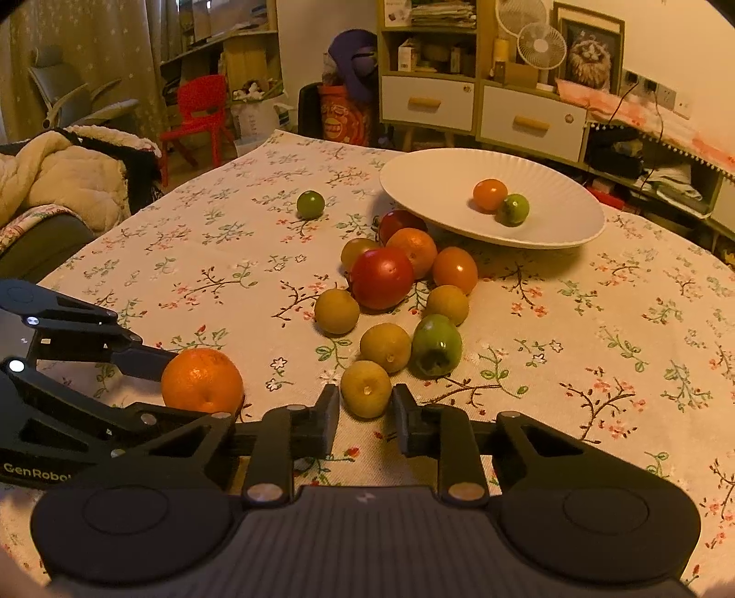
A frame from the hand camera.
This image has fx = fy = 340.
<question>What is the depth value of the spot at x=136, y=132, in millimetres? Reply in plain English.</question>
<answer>The range from the camera to the spot at x=136, y=132 is 1642 mm.</answer>
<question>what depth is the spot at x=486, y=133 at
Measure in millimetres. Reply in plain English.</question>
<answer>In this image, the depth of the spot at x=486, y=133 is roughly 1017 mm.</answer>
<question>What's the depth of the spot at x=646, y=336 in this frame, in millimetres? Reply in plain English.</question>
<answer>The camera is separated from the spot at x=646, y=336 by 181 mm.</answer>
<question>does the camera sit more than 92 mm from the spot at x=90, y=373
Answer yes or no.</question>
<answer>yes</answer>
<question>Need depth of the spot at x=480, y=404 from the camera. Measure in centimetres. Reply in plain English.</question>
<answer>The distance between the lens and the spot at x=480, y=404 is 16 cm.</answer>
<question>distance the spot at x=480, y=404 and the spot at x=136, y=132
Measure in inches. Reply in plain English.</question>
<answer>distance from the spot at x=480, y=404 to the spot at x=136, y=132 is roughly 98 in</answer>
